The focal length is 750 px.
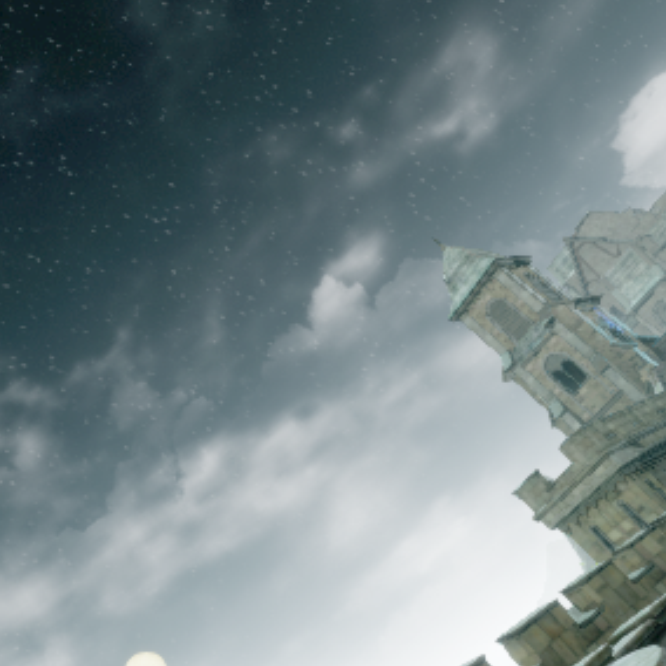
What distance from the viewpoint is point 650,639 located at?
14.5 meters

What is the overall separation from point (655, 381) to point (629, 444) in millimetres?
20276

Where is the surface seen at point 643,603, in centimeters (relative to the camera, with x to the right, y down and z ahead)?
(845, 781, 2250)

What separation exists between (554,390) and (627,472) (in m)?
25.7

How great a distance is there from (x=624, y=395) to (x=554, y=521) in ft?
77.8

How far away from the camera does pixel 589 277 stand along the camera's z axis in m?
88.2

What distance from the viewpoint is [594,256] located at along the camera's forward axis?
3455 inches

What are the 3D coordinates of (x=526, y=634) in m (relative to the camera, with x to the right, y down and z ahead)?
(4.53, 7.46, 18.80)

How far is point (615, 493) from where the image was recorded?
31592mm

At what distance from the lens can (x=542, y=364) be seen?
57.1 meters

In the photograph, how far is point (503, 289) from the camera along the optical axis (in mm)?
59359

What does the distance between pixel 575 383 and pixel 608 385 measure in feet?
22.2

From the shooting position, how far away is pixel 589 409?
55484 mm

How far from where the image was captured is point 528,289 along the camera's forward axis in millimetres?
58453

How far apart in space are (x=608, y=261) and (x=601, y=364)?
35.4m

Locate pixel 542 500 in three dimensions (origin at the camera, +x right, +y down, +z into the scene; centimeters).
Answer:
(835, 726, 3303)

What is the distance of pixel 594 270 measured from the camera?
8779 cm
